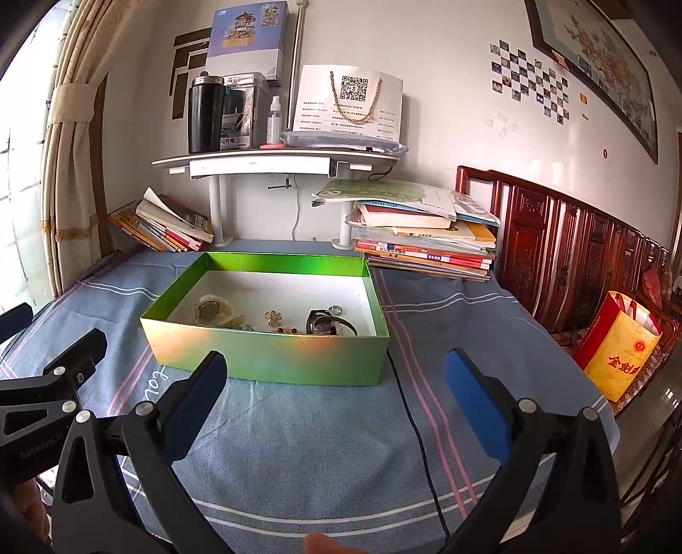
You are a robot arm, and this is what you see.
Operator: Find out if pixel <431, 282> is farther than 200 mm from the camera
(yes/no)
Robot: yes
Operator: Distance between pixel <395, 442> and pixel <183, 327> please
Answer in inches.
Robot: 9.4 in
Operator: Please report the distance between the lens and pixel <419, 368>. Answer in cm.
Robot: 30.1 cm
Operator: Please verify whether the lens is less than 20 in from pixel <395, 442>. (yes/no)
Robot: yes
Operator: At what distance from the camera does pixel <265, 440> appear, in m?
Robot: 0.204 m
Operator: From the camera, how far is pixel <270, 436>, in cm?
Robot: 21.0 cm
